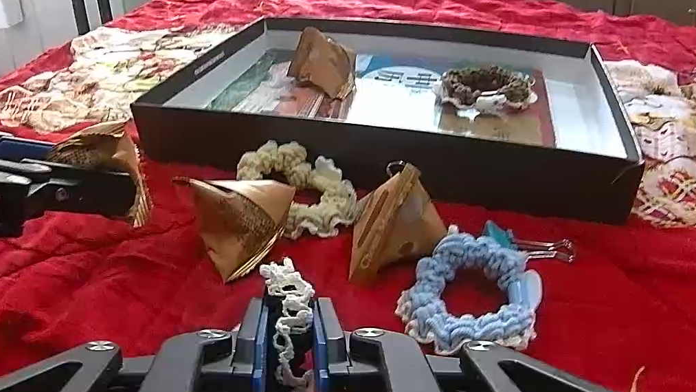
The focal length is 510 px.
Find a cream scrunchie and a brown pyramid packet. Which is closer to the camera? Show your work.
Cream scrunchie: at (322, 219), depth ≈ 26.7 cm
Brown pyramid packet: at (398, 222), depth ≈ 22.7 cm
Compare the depths: 22.7 < 26.7
Answer: brown pyramid packet
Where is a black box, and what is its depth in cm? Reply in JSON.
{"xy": [586, 176], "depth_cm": 23.8}
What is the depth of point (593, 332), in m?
0.187
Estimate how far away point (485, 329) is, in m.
0.180
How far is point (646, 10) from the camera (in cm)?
116.1
